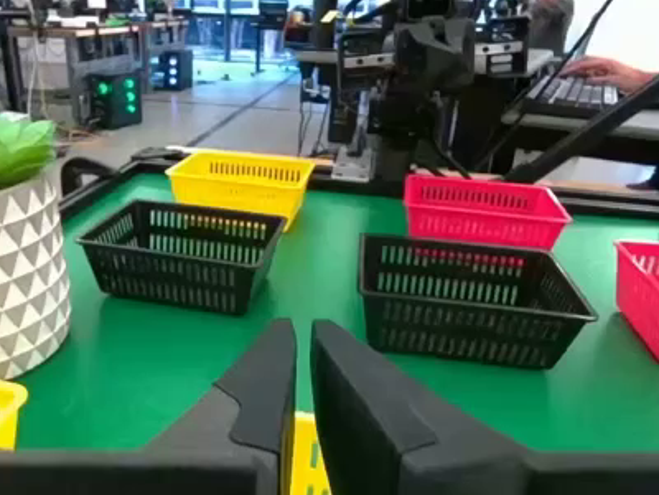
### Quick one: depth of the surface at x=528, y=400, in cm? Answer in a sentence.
Measured from the camera, the surface at x=528, y=400 is 36.6 cm away.

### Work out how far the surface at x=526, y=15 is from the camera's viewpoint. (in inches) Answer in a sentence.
From the viewpoint of this photo, the surface at x=526, y=15 is 21.8 in away.

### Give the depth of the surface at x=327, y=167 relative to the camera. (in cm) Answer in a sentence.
The z-distance from the camera to the surface at x=327, y=167 is 76.1 cm.

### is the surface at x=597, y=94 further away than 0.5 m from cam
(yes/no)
Yes.

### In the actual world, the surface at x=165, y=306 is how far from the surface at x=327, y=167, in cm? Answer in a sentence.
The distance of the surface at x=165, y=306 from the surface at x=327, y=167 is about 39.2 cm.

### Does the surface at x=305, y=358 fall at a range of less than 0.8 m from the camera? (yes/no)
Yes.

